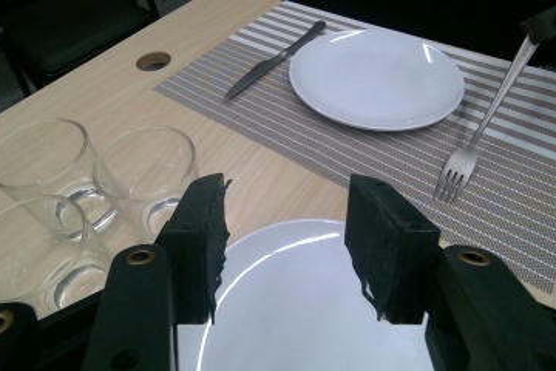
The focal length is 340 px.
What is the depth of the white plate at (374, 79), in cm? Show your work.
Physical span: about 19.9 cm
Edge pixels: (291, 80), (462, 80)
Span in the image = 462 - 291 = 171 px
Distance from the camera = focal length * physical span / span in the image = 340 * 19.9 / 171 = 39.6 cm
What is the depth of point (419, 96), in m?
0.39
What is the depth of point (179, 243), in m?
0.07
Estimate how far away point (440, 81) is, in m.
0.40
